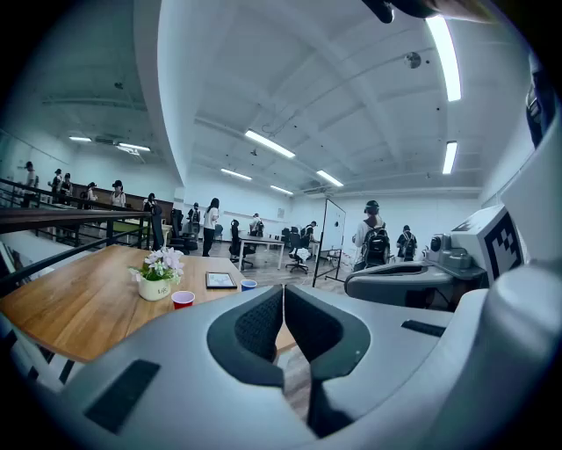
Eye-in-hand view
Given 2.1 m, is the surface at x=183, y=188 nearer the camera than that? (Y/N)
N
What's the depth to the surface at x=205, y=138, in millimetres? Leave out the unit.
3369
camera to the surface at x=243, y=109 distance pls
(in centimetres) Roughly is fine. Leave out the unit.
245
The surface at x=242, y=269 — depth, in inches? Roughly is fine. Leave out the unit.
117
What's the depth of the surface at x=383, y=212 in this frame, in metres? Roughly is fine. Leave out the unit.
4.10
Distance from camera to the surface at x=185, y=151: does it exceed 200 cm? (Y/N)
Y
